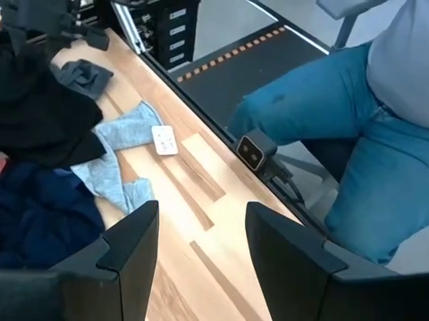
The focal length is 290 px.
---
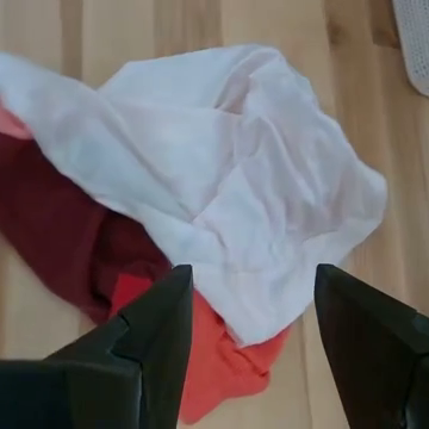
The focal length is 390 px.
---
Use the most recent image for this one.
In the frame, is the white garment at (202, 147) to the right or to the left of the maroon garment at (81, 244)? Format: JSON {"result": "right"}
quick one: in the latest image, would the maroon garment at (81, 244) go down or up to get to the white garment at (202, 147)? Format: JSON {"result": "up"}
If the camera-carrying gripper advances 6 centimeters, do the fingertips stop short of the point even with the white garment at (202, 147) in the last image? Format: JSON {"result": true}
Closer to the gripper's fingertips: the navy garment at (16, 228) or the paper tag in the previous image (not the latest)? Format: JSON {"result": "navy garment"}
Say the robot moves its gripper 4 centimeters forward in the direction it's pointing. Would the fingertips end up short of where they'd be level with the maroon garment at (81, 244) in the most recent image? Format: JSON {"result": true}
